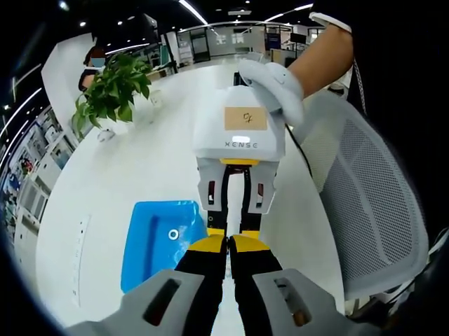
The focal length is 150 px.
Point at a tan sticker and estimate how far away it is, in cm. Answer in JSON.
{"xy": [239, 118], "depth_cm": 8.6}
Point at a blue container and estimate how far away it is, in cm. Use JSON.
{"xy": [164, 227], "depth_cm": 24.0}
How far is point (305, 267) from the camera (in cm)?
17.0
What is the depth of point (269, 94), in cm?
9.0
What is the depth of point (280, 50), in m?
3.457
